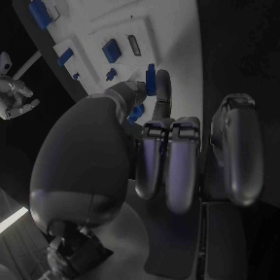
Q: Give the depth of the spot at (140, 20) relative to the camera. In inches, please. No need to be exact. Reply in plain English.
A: The distance between the lens and the spot at (140, 20) is 4 in.
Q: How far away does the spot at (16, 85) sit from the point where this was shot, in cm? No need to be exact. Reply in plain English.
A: The depth of the spot at (16, 85) is 25 cm.
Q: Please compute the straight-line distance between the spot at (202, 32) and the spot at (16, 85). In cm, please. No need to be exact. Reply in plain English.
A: The actual distance between the spot at (202, 32) and the spot at (16, 85) is close to 42 cm.
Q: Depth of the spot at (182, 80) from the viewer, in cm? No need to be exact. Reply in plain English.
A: From the lens, the spot at (182, 80) is about 15 cm away.
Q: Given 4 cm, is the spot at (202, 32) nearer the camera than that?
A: no
